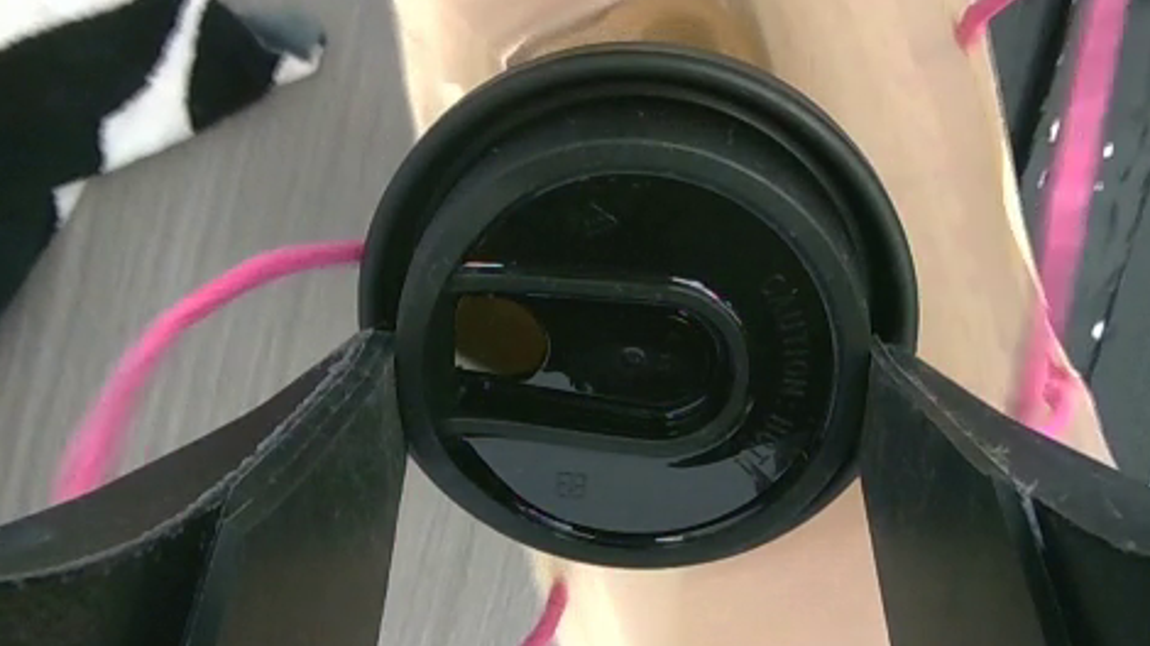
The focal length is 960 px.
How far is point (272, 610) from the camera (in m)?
0.086
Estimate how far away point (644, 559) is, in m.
0.148
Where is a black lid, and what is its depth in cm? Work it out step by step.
Location: (634, 272)
Edges: (550, 60), (736, 552)
Apparent size = sqrt((736 - 550)^2 + (552 - 60)^2) = 526 px
Physical size: about 7.9 cm
Distance = focal length * physical size / apparent size = 960 * 7.9 / 526 = 14.4 cm
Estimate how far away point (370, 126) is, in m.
0.448
